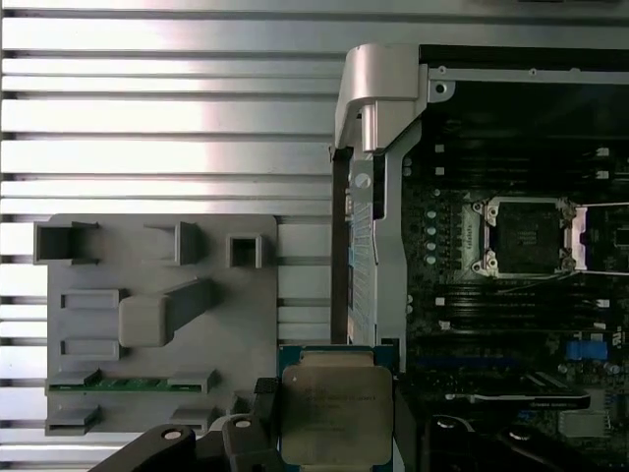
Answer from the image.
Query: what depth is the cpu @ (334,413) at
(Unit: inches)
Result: Roughly 6 inches.
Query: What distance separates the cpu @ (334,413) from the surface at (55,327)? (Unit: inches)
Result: About 13 inches.
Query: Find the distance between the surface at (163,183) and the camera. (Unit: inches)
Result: It's 15 inches away.
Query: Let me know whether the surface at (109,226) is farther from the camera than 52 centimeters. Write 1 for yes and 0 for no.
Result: 0
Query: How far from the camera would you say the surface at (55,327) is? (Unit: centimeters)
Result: Somewhere near 37 centimeters.
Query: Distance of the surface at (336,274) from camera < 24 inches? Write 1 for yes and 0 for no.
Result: 1
